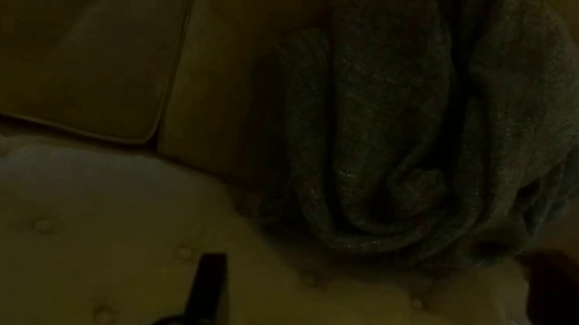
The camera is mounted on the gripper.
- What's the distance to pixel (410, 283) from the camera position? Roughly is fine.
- 76 cm.
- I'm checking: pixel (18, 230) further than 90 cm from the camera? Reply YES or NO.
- NO.
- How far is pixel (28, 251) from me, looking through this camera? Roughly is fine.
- 57 cm.
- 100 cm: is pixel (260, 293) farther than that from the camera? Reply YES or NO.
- NO.
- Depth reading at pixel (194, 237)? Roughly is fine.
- 68 cm.
